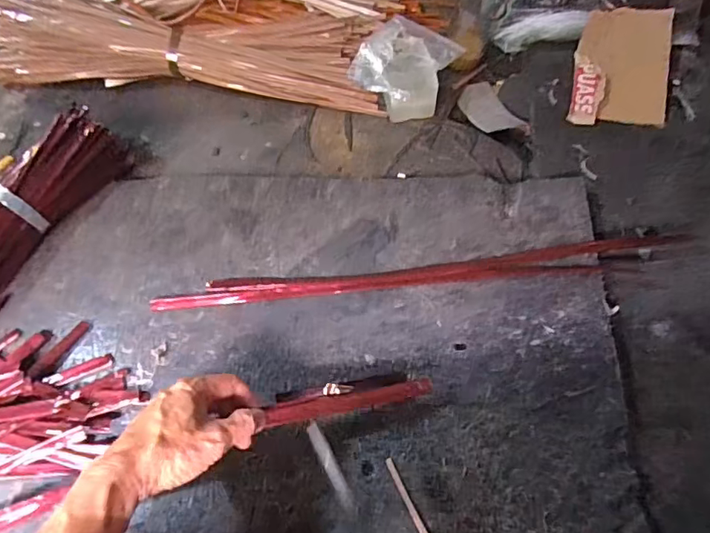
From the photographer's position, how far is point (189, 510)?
0.478 metres

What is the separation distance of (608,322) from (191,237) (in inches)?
17.86

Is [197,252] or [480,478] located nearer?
[480,478]

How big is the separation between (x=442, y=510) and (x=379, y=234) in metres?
0.285

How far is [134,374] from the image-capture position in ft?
1.728

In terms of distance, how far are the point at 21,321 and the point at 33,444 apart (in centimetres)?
13.7

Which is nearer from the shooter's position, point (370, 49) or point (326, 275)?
point (326, 275)

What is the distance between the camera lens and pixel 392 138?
67.0 centimetres

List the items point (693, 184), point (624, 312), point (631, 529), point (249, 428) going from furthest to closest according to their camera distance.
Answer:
1. point (693, 184)
2. point (624, 312)
3. point (631, 529)
4. point (249, 428)

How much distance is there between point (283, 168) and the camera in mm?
629

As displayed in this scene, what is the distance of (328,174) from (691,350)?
1.446 feet

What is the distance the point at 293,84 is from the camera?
71.2cm

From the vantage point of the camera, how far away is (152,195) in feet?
1.990

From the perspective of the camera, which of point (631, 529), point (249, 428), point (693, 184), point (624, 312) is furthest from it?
point (693, 184)

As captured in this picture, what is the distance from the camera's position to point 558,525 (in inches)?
18.81

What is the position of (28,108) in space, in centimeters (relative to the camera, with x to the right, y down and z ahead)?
(-44.1, -21.3, 71.0)

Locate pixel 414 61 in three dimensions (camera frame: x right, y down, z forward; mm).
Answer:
(76, -262, 678)

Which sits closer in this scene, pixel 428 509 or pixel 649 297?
pixel 428 509

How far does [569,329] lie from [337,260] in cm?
25.2

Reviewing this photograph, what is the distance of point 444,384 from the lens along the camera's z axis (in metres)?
0.526

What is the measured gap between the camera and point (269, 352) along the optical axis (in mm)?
541

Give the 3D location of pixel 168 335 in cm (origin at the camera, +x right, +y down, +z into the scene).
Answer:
(-19.4, 7.2, 54.5)

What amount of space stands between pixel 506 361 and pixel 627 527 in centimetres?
17.7
